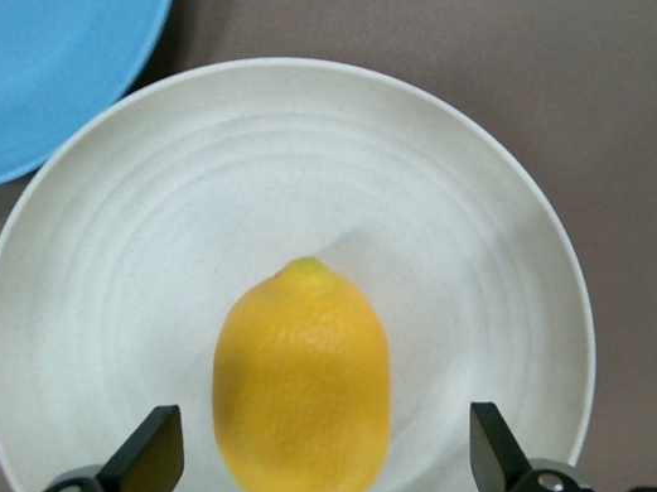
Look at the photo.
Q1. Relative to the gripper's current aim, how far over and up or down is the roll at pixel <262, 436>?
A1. not found

